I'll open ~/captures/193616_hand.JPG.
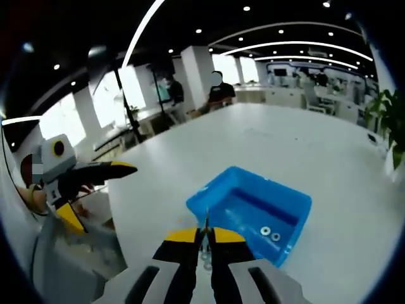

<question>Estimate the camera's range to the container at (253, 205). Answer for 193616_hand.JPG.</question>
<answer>23.0 centimeters.</answer>
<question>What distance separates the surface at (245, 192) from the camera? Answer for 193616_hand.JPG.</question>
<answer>25.7 centimeters.</answer>
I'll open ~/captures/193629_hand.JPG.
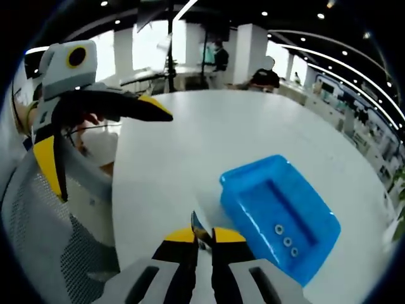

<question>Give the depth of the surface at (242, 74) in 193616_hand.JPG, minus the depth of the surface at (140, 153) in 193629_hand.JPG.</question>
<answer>462.9 centimeters.</answer>
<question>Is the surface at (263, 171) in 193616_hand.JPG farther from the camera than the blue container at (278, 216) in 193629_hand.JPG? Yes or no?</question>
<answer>Yes.</answer>
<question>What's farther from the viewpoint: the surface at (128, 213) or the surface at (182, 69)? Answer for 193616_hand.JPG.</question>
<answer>The surface at (182, 69).</answer>
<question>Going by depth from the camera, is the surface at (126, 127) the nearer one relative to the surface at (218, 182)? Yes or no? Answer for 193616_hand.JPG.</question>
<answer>No.</answer>
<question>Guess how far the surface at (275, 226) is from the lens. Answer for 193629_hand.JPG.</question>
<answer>15.8 centimeters.</answer>
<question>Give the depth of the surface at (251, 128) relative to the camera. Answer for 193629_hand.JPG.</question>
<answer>37.3 centimeters.</answer>
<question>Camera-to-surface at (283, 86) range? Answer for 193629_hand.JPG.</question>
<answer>247.0 centimeters.</answer>
